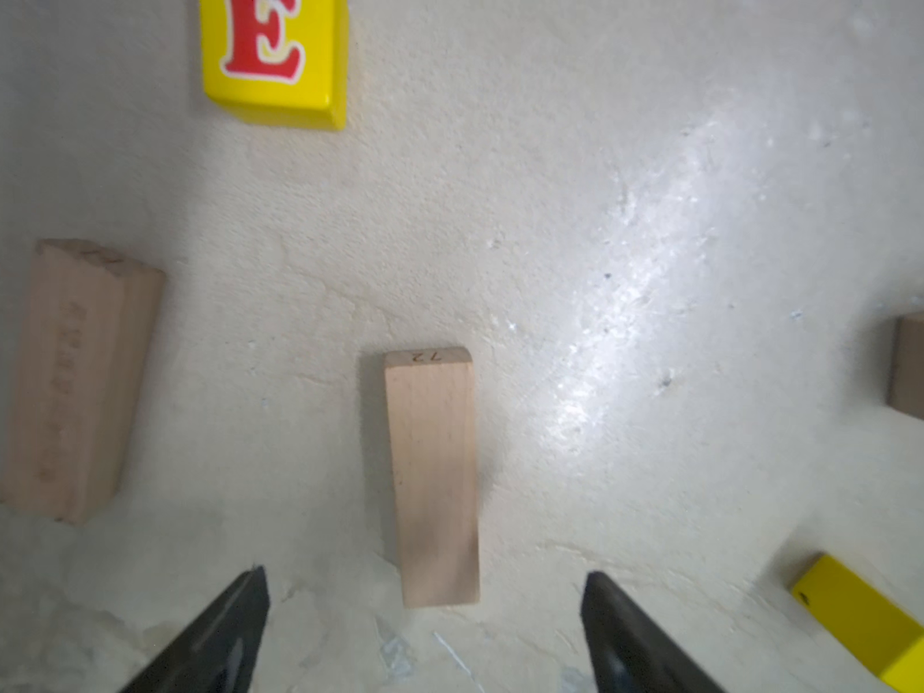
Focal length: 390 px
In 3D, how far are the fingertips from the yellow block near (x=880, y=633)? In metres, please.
0.14m
